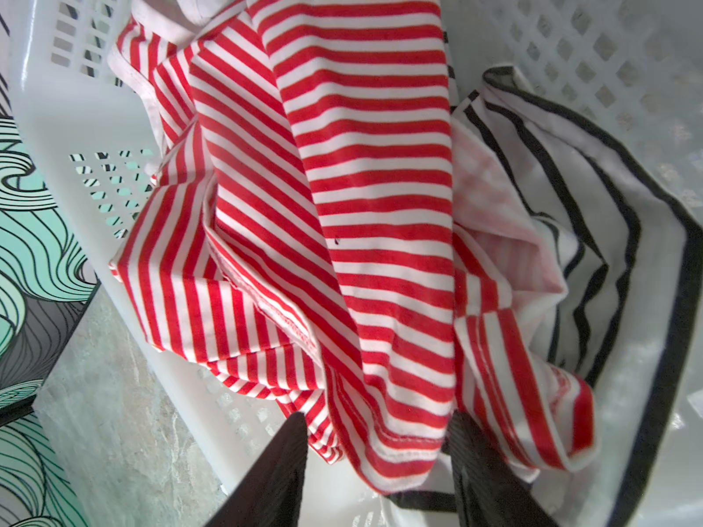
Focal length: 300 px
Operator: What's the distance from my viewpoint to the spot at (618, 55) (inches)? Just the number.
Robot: 3.1
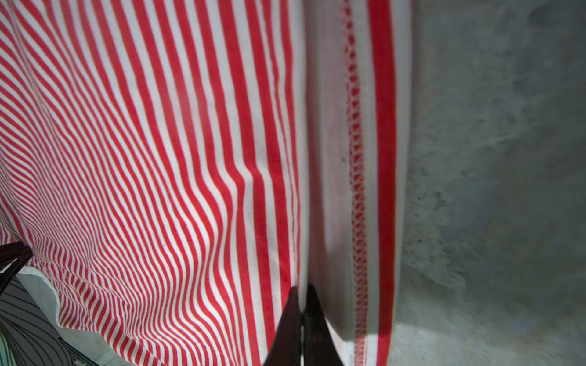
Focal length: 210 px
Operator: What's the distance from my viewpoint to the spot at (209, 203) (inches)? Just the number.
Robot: 4.0
